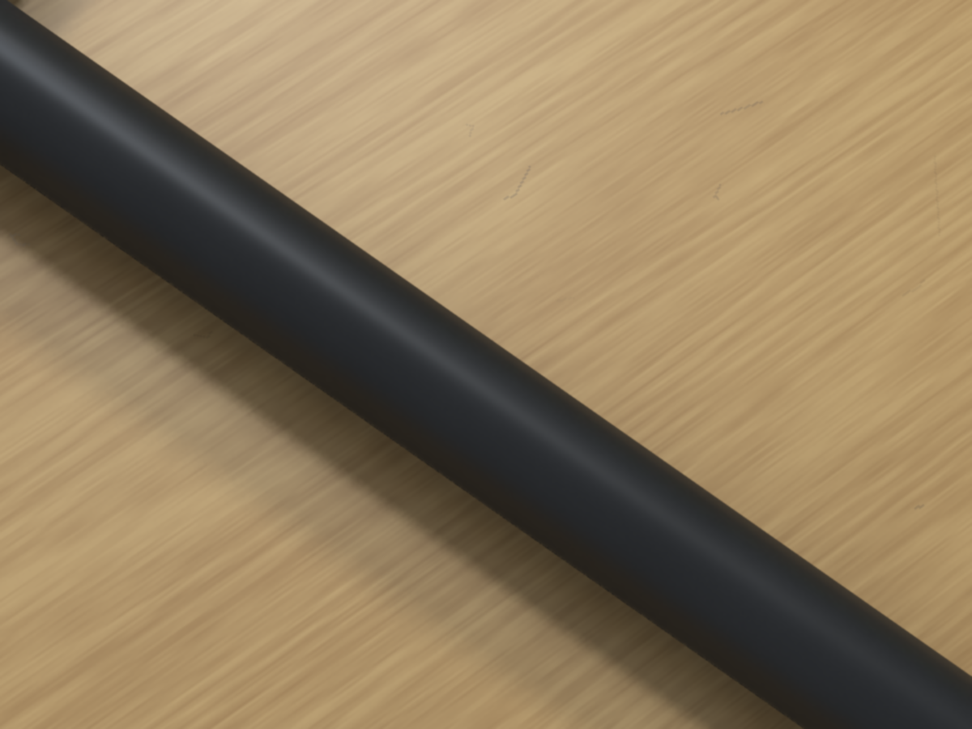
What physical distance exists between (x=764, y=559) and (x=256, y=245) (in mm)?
104

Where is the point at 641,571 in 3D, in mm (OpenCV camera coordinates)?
(27, 36, 517)

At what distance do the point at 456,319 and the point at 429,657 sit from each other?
0.060 m

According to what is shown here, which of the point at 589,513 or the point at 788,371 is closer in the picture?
the point at 589,513

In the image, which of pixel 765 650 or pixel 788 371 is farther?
pixel 788 371

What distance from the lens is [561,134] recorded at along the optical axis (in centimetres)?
56.0

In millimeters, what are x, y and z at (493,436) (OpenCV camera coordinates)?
(1, 13, 516)

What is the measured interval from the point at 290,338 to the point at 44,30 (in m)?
0.071

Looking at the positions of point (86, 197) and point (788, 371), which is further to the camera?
point (788, 371)

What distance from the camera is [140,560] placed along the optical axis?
524mm

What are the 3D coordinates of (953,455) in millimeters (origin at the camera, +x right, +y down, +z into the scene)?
(88, 17, 556)

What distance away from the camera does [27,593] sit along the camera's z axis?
0.519 metres

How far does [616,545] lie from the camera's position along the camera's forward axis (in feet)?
1.693

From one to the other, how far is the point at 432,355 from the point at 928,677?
10.3cm

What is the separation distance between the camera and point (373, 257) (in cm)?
52.7

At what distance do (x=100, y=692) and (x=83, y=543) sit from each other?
0.027 m

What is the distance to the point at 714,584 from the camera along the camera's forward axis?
51.5 cm

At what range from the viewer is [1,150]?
52.2 centimetres

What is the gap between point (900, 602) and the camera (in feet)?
1.792

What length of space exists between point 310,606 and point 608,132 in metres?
0.109

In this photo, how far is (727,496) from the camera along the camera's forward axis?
0.546 meters
